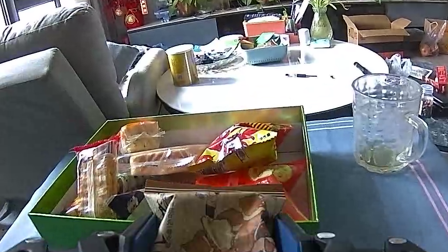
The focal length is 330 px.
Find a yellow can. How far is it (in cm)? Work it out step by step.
Position in the image: (183, 67)
Edge pixels: (178, 45), (187, 85)
Span in pixels = √((187 - 178)² + (85 - 45)²) = 41 px
Real span ≈ 11.8 cm
Depth = focal length · real span / span in pixels = 330 · 11.8 / 41 = 95.0 cm
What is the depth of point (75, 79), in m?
0.550
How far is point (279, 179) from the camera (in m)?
0.277
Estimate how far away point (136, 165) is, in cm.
31.7
